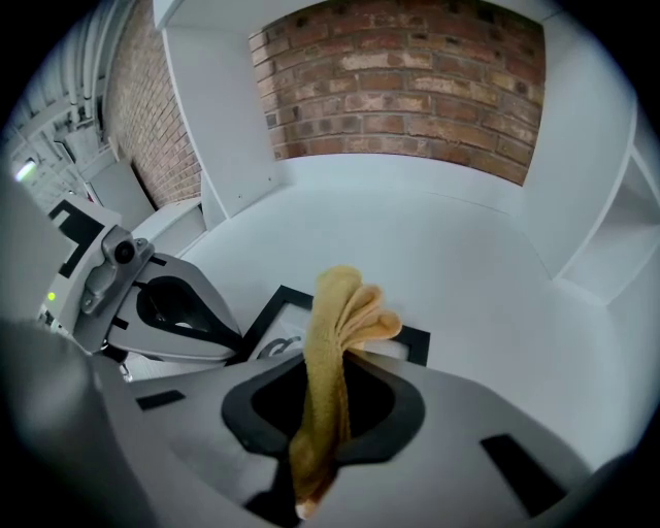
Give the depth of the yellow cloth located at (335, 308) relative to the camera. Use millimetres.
101 millimetres
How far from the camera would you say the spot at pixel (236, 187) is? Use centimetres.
33.7 centimetres
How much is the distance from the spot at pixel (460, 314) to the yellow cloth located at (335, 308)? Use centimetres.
12.9 centimetres
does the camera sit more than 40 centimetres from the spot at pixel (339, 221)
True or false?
False
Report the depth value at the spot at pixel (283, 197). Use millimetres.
382 millimetres
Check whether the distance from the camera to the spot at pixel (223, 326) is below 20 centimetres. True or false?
True
